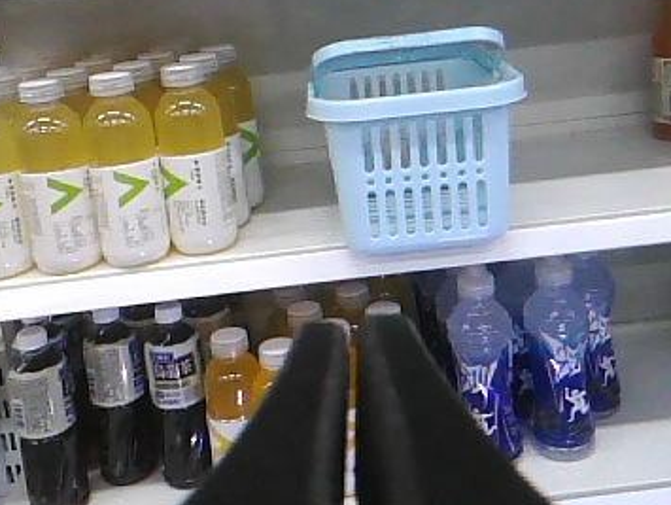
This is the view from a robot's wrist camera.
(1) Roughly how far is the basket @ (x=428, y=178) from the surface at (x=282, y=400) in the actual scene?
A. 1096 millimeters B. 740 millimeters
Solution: B.
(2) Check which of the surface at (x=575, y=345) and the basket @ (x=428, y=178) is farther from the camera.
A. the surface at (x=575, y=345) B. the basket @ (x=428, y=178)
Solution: A.
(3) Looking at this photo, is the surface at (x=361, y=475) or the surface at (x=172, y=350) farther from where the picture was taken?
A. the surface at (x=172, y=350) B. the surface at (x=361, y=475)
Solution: A.
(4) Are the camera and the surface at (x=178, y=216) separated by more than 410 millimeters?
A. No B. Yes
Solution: B.
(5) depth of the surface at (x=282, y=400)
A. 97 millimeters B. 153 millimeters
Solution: A.
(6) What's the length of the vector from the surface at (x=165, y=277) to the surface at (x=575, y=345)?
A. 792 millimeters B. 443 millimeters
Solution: B.
